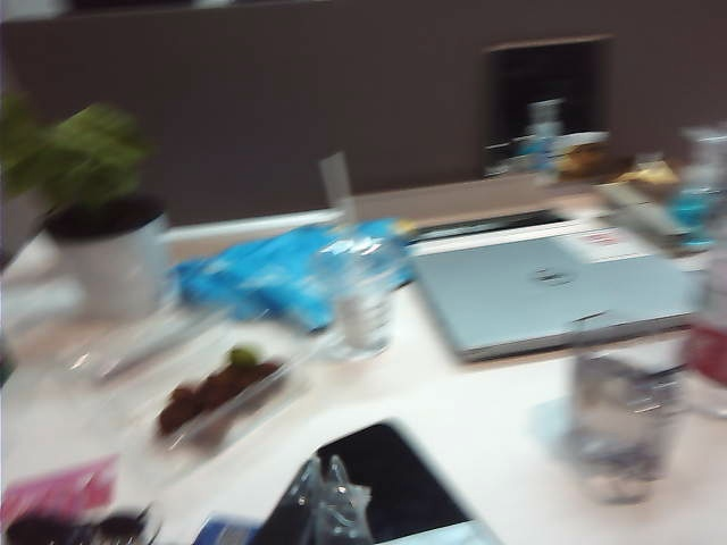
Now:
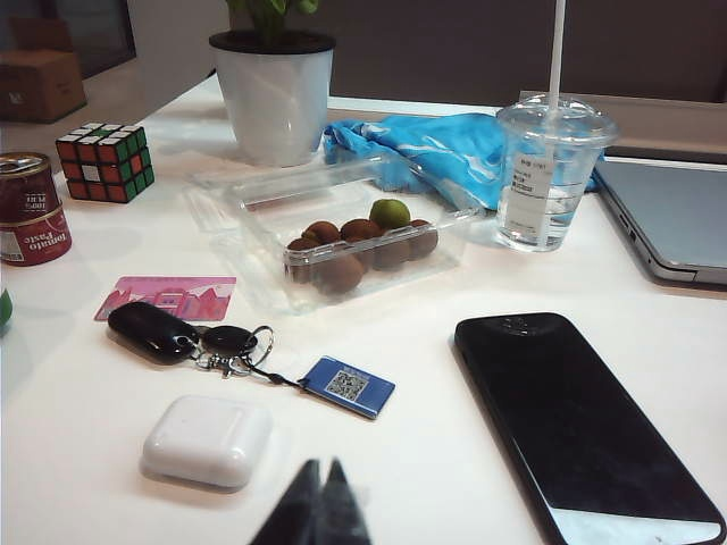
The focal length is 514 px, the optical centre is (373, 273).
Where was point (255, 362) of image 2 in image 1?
[150, 542]
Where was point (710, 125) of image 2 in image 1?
[491, 197]
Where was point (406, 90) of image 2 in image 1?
[242, 211]
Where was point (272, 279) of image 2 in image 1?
[150, 449]
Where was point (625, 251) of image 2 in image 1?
[438, 338]
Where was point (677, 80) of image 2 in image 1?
[458, 167]
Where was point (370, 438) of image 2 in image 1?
out of view
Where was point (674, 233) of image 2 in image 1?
[467, 317]
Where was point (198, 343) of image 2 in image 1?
[95, 539]
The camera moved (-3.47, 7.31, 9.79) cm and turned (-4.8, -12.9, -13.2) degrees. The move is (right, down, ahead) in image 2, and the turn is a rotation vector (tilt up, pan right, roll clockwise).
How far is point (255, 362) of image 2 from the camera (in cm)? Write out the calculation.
In image 1: (150, 542)
Lens distortion: small
Without the rotation = (150, 542) rotated by (4.8, 12.9, 13.2) degrees = (238, 433)
Disparity in y = 433 - 362 = 71 px
Pixels from centre = 433 - 273 = 160 px
Depth = (focal length × move down - pixels from centre × move ahead) / disparity = (514 × 7.31 - 160 × 9.79) / 71 = (3757.34 - 1566.4) / 71 = 2190.94 / 71 = 30.9 cm
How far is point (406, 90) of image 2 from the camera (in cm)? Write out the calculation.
In image 1: (242, 211)
Lens distortion: small
Without the rotation = (242, 211) rotated by (4.8, 12.9, 13.2) degrees = (381, 154)
Disparity in y = 154 - 90 = 64 px
Pixels from centre = 154 - 273 = -119 px
Depth = (focal length × move down - pixels from centre × move ahead) / disparity = (514 × 7.31 - (-119) × 9.79) / 64 = (3757.34 - (-1165.01)) / 64 = 4922.35 / 64 = 76.9 cm
